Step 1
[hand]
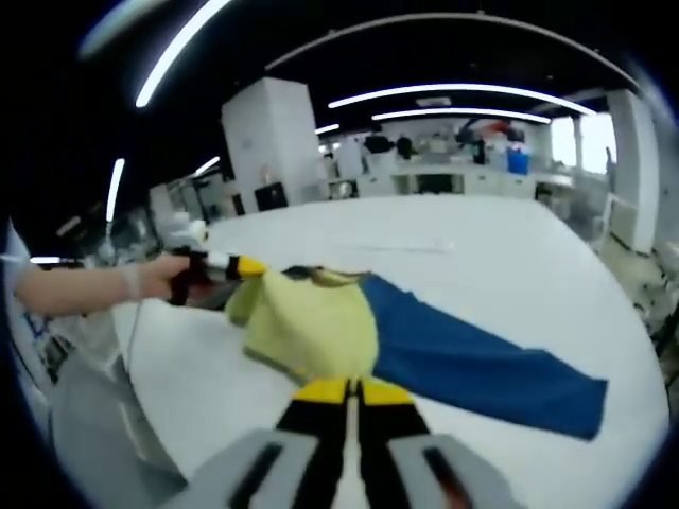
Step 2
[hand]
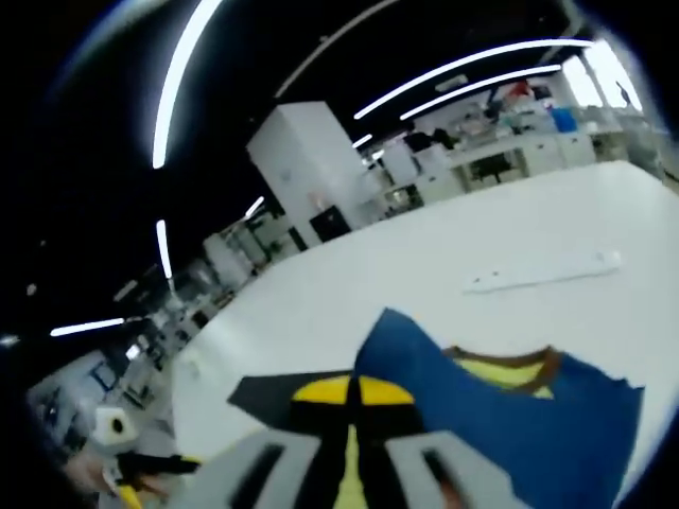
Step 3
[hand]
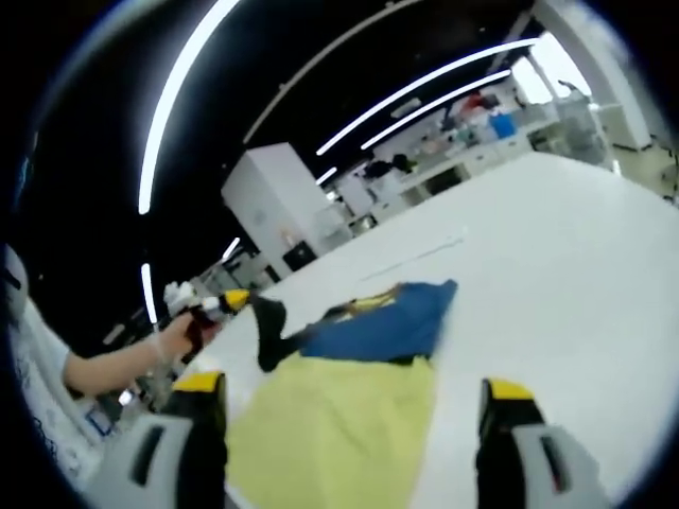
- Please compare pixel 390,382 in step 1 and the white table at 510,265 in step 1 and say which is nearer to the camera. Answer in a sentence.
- That would be pixel 390,382 in step 1.
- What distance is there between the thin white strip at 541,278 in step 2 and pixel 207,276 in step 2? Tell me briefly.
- Straight line: 612.6 cm.
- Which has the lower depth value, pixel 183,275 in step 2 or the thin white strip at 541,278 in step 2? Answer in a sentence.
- I'd say the thin white strip at 541,278 in step 2.
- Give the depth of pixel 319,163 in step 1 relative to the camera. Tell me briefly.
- About 246.7 cm.
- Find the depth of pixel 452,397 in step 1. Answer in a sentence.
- The camera is 18.7 cm from pixel 452,397 in step 1.
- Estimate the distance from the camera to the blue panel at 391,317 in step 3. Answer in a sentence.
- The depth is 35.1 cm.
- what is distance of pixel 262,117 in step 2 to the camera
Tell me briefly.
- Estimated at 235.4 cm.
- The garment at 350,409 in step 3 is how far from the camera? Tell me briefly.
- 22.8 cm, roughly.
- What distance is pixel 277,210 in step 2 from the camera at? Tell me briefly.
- Around 324.2 cm.
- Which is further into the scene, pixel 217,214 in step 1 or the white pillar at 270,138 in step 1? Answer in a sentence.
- It's pixel 217,214 in step 1.
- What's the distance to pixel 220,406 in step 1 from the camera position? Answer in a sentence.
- The camera is 21.4 cm from pixel 220,406 in step 1.
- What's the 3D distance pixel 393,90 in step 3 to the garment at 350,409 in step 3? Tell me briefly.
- Just about 532.6 cm.
